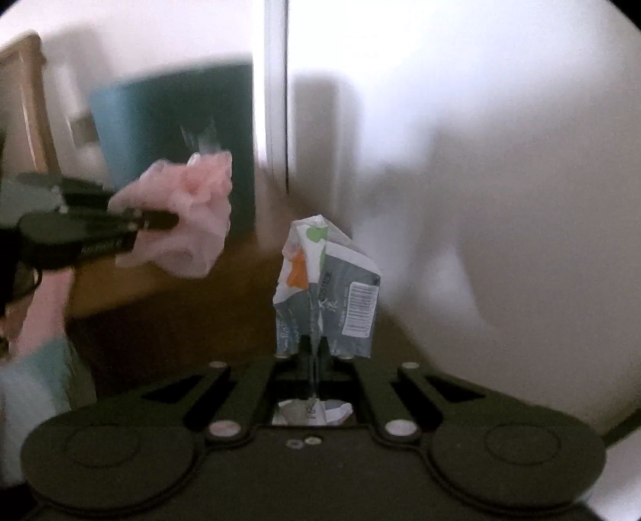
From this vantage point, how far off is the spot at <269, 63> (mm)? That's 568mm.
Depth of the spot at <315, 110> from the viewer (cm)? Approximately 57.9cm.
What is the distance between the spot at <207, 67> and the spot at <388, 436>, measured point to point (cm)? Best guess: 42.7cm.
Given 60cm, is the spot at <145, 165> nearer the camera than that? Yes
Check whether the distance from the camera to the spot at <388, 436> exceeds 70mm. No
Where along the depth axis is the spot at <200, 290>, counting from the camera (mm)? Close to 552mm.
